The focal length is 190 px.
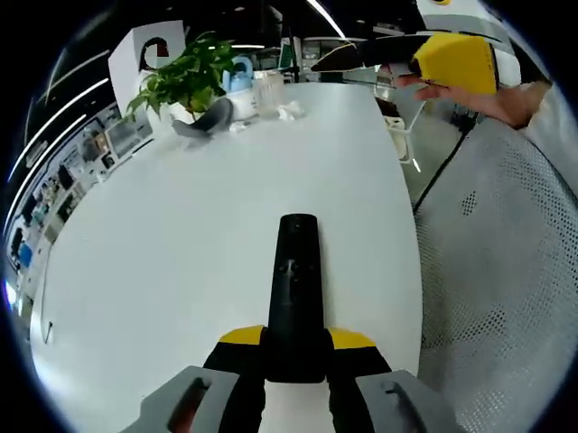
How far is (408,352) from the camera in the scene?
4.33 inches

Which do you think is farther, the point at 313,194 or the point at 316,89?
the point at 316,89

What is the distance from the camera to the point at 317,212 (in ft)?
0.69

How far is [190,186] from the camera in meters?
0.27

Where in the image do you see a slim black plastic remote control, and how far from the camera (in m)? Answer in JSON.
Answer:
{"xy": [295, 289], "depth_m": 0.123}

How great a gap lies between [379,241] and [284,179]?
152 millimetres

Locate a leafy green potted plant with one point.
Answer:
[185, 77]

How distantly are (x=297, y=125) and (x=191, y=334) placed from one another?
437 mm

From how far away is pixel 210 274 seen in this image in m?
0.17

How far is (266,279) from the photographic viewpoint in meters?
0.16

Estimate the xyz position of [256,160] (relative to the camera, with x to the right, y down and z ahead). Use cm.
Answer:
(-7.1, -12.2, 29.9)

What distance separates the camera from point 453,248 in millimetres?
144

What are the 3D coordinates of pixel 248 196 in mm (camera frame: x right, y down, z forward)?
(-66, -47, 238)

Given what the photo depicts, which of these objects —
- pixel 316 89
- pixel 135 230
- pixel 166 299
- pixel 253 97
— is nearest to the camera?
pixel 166 299

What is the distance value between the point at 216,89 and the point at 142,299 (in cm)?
52.9

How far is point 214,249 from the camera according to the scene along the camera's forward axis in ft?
0.62

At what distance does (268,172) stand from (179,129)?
0.30 meters

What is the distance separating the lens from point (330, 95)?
655mm

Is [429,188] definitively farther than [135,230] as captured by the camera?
No
